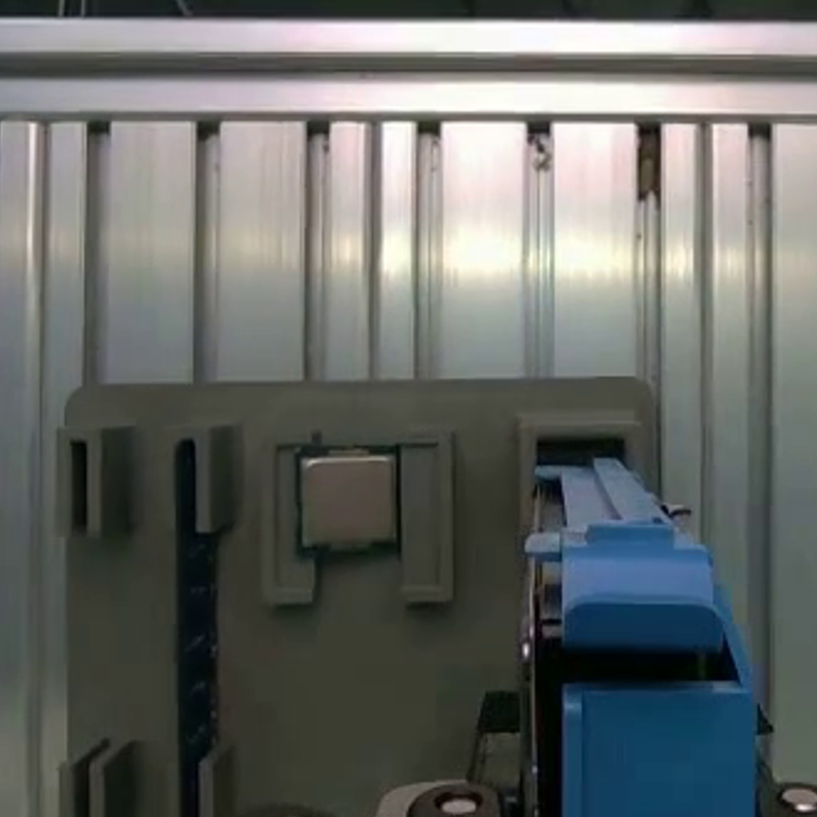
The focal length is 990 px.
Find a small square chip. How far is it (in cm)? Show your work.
Position in the image: (350, 498)
Edges: (300, 500), (397, 500)
Size in pixels = 397 - 300 = 97 px
Actual size ≈ 3.2 cm
Depth = focal length × actual size / size in pixels = 990 × 3.2 / 97 = 32.7 cm
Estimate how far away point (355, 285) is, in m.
0.355
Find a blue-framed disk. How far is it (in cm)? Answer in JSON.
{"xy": [642, 746], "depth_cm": 10.8}
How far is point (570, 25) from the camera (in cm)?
35.6
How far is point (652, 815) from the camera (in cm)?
10.7
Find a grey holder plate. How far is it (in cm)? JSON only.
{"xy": [137, 746], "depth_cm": 34.0}
